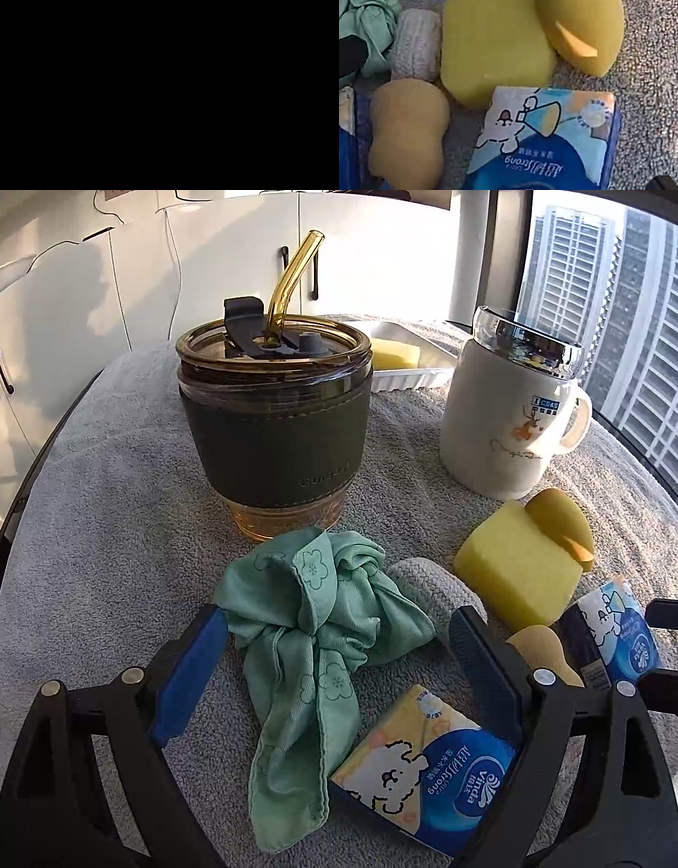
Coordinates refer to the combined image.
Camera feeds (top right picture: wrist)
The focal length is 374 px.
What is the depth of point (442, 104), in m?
0.17
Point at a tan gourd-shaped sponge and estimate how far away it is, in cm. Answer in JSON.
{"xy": [407, 140], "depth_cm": 15.6}
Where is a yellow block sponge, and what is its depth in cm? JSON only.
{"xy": [493, 43], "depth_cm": 17.4}
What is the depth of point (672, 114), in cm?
14.9
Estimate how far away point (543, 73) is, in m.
0.17
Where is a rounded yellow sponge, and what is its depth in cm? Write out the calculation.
Pixel: (581, 12)
Edges: (543, 30), (621, 0)
Apparent span = sqrt((621 - 543)^2 + (30 - 0)^2) = 84 px
True span: about 3.8 cm
Distance from the camera = focal length * true span / apparent span = 374 * 3.8 / 84 = 16.9 cm
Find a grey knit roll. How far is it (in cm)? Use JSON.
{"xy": [417, 43], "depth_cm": 20.1}
